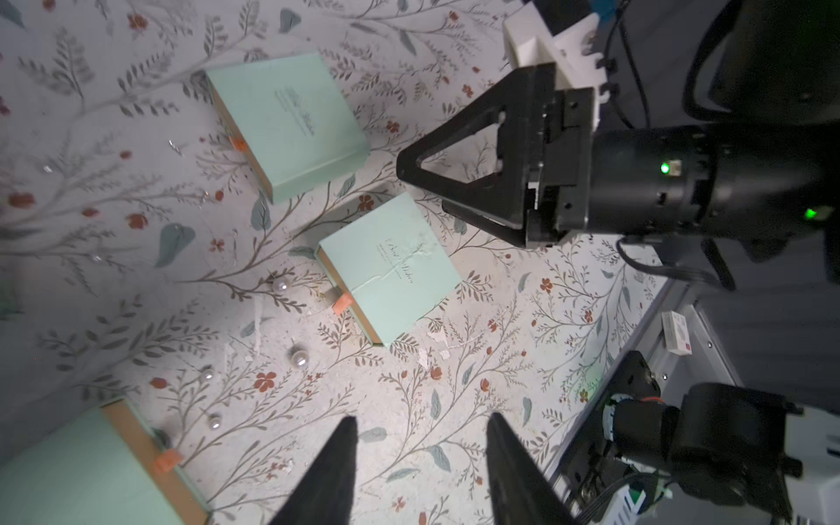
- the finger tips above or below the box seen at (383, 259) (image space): Below
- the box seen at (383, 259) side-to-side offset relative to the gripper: Left 1.1 inches
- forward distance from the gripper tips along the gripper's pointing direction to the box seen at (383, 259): 5.9 inches
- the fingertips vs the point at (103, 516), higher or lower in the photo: Higher
